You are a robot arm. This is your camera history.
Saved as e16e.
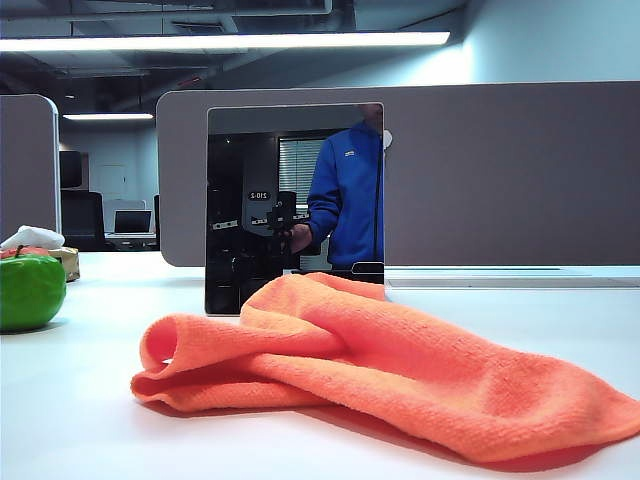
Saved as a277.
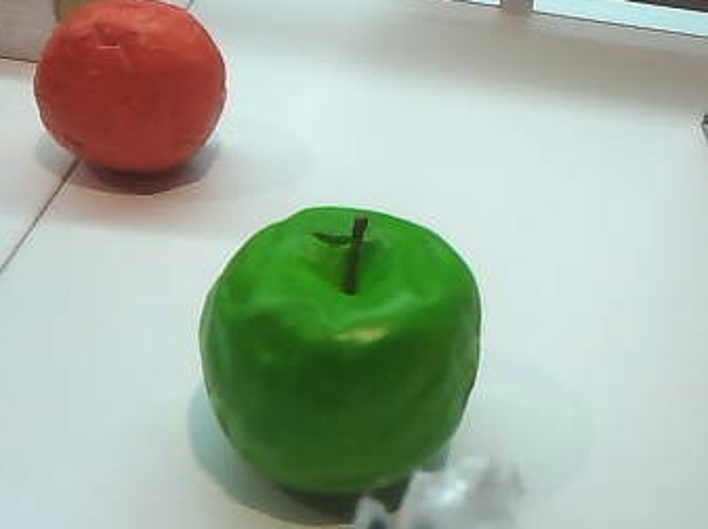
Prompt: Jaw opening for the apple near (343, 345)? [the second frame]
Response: About 0.077 m.

